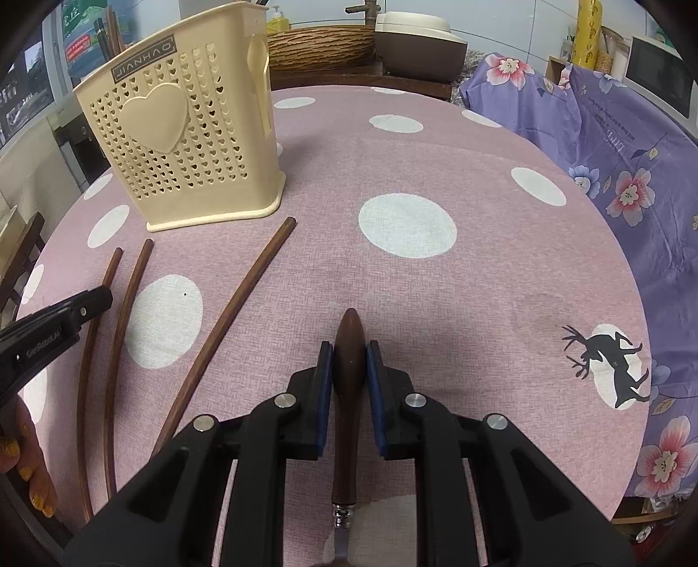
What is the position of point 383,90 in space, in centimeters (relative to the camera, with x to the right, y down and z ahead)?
(6.6, -36.3, 41.3)

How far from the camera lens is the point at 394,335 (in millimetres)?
138

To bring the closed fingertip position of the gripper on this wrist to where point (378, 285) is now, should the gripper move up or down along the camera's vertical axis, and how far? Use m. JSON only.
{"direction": "up", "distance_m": 0.034}

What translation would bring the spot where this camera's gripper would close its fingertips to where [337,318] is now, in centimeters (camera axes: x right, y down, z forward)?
(-0.7, -1.7, 1.5)

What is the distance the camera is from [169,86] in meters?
0.098

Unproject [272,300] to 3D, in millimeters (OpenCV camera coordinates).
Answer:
(-44, 11, 152)

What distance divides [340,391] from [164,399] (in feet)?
0.334

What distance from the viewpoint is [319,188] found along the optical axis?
21.4 cm

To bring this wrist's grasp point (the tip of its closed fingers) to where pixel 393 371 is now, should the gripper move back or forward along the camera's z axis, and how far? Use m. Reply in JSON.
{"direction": "back", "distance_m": 0.036}

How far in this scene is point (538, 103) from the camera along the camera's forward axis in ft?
1.412

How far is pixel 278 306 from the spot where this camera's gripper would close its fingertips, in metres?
0.051

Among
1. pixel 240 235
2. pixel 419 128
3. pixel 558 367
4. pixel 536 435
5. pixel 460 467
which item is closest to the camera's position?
pixel 460 467

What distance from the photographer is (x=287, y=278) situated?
0.529 ft

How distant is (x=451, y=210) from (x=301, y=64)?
69.1 cm

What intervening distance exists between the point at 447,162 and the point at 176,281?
0.266 meters

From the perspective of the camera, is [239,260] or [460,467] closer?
[460,467]

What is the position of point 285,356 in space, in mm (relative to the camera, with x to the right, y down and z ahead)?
(-33, 38, 132)

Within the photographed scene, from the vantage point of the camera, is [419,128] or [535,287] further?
[419,128]

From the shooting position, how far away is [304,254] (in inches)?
6.77

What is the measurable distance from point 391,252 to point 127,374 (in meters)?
0.194

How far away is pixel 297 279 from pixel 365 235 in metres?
0.055

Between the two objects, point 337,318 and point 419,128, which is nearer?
point 337,318

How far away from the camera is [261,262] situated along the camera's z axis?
0.163 meters

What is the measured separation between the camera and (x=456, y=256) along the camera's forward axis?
0.168 m

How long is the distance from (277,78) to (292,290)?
0.713m

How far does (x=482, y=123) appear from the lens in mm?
330

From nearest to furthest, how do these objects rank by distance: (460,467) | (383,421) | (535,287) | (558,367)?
(460,467)
(383,421)
(558,367)
(535,287)
